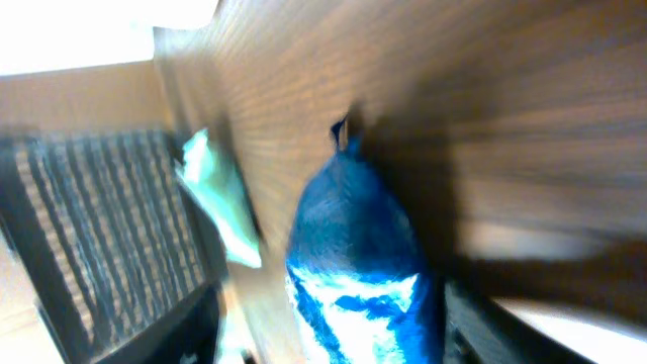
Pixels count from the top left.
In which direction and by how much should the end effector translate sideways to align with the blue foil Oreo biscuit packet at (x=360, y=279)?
0.010 m right
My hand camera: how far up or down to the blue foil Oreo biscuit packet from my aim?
0.013 m up
